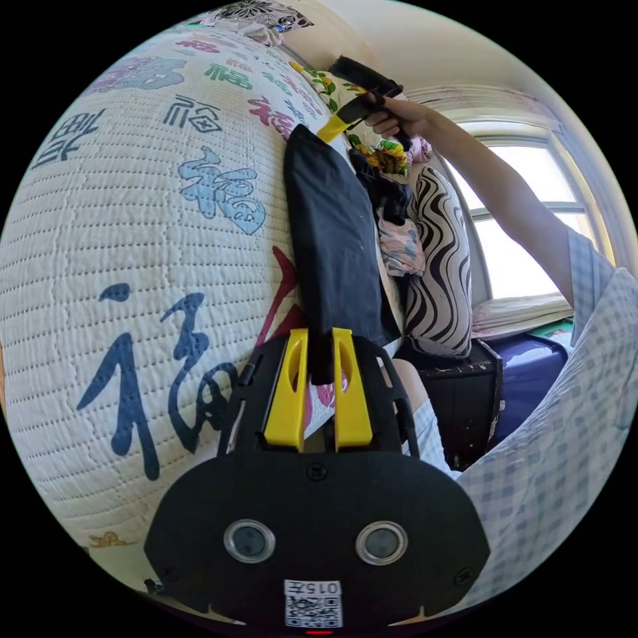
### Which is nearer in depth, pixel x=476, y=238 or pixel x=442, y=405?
Pixel x=442, y=405.

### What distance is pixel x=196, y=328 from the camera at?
11 centimetres.

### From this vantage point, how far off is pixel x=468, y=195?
108 centimetres.

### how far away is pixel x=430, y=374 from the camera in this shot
70 centimetres.

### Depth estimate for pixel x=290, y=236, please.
21 centimetres.

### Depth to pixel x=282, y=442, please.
6 centimetres.

